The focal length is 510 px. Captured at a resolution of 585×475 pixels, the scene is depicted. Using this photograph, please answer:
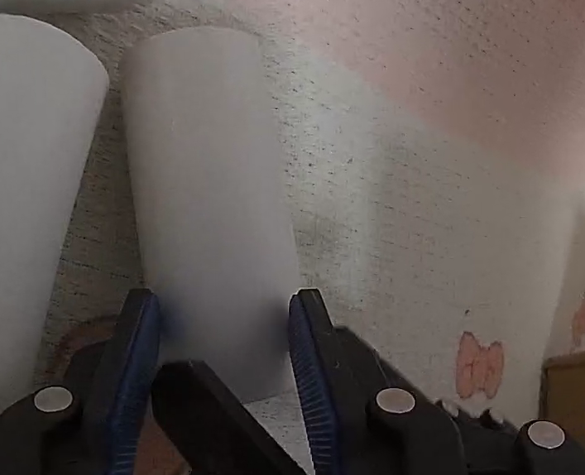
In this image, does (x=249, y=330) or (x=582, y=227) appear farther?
(x=582, y=227)

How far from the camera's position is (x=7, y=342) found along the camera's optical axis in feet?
0.31

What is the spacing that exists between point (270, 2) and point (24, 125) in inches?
5.55

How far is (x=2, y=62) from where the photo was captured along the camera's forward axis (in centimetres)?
9.4

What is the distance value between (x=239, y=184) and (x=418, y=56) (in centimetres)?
18.6

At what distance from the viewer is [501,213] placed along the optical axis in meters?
0.31

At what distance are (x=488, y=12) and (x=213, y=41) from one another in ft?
0.76

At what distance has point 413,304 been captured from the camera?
23.6 centimetres

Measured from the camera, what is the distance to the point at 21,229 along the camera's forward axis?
9.7cm

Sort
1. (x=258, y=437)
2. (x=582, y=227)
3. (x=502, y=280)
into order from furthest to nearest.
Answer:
(x=582, y=227) > (x=502, y=280) > (x=258, y=437)

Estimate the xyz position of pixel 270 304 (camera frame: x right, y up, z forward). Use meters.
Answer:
(-0.005, -0.017, 0.125)

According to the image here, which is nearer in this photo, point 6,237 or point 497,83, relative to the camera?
point 6,237

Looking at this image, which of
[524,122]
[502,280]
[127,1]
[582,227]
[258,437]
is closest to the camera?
[258,437]

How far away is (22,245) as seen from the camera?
9.8cm

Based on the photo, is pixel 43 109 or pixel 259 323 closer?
pixel 43 109

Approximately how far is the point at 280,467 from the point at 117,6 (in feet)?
0.44

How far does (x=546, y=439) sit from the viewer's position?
7.5cm

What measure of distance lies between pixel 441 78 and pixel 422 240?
0.10 metres

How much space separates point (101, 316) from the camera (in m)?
0.14

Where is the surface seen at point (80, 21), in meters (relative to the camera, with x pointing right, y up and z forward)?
(-0.069, 0.070, 0.146)

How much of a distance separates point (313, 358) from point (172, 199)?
0.175 feet

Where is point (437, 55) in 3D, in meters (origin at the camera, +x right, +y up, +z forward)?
(0.088, 0.104, 0.278)

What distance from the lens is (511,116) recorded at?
0.34 metres
